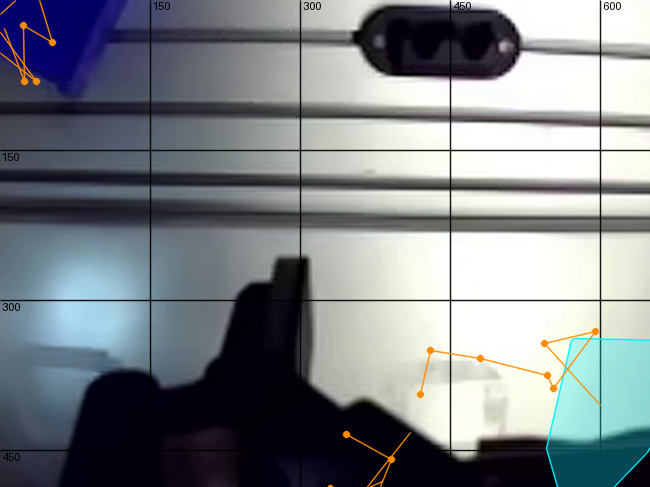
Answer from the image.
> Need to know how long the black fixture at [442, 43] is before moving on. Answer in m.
approximately 0.110 m
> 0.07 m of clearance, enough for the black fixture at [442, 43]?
yes
